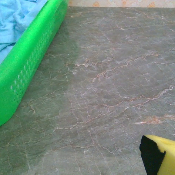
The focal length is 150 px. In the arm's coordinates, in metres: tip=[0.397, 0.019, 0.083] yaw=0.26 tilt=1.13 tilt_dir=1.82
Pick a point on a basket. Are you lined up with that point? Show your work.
Basket: at (5, 100)
Where the gripper would land, going straight down: (67, 166)
Gap right in the picture ≈ -0.061 m
Gap up in the picture ≈ 0.050 m
Picture right, in the arm's axes = (cos(yaw), sin(yaw)) = (cos(0.26), sin(0.26)) = (0.966, 0.257)
Picture up, in the arm's axes = (-sin(yaw), cos(yaw)) = (-0.257, 0.966)
Move = gap right × picture right + gap up × picture up = -0.061 × (0.966, 0.257) + 0.050 × (-0.257, 0.966) = (-0.072, 0.033) m
Goal = tip + move = (0.397, 0.019) + (-0.072, 0.033) = (0.325, 0.052) m
Distance to move = √((-0.072)² + 0.033²) = 0.079 m
Lined up (within 0.02 m)? 0.079 ≥ 0.02, so no
